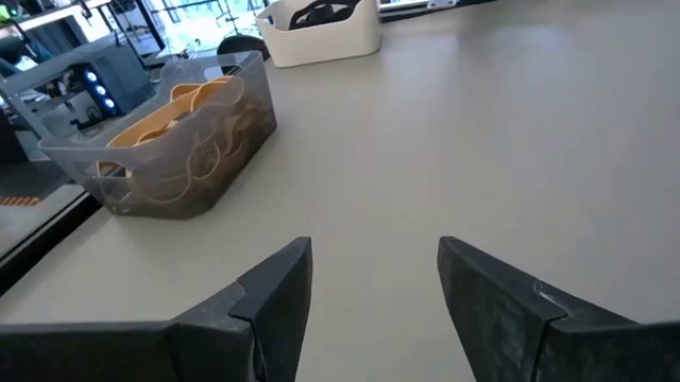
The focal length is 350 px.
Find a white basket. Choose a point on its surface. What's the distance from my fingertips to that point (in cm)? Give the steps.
Where the fingertips would meet: at (375, 254), depth ~ 11.0 cm
White basket: at (345, 38), depth ~ 52.5 cm
Ahead = object depth - fingertip depth = 52.5 - 11.0 = 41.5 cm
Right of the fingertips ~ -0.6 cm
Down from the fingertips ~ -25.8 cm
Distance = sqrt(ahead**2 + right**2 + down**2) = sqrt(41.5**2 + (-0.6)**2 + (-25.8)**2) = 48.9 cm
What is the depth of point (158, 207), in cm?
30.4
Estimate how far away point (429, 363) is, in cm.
17.4
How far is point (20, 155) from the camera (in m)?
2.565
